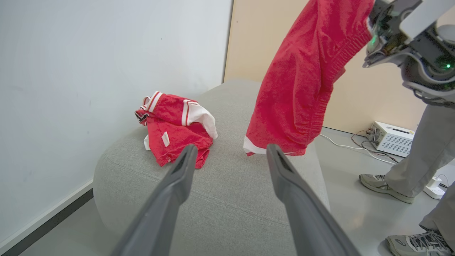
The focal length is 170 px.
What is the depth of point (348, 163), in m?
1.041
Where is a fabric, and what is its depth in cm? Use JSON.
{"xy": [329, 35], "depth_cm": 19.4}
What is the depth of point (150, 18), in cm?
67.2
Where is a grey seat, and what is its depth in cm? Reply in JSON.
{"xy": [233, 223], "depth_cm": 31.6}
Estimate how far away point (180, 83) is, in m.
0.995
